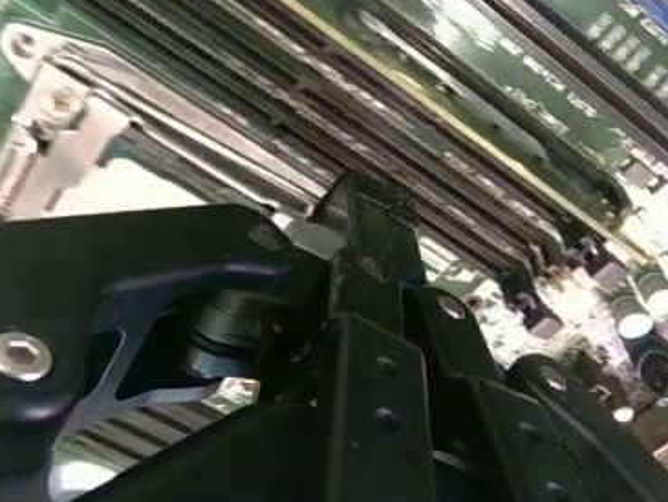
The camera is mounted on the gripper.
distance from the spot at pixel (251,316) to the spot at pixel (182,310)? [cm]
Roughly 1.1 centimeters
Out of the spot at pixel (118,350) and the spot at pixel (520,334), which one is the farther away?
The spot at pixel (520,334)
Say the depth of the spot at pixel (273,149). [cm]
Roughly 17.1 centimeters
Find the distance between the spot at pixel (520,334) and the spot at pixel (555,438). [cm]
Roughly 10.8 centimeters
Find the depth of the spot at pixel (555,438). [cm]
Roughly 9.8 centimeters
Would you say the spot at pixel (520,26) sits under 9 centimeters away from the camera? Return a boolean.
False
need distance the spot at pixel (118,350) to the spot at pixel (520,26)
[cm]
Roughly 10.1 centimeters
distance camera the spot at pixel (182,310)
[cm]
Roughly 10.8 centimeters
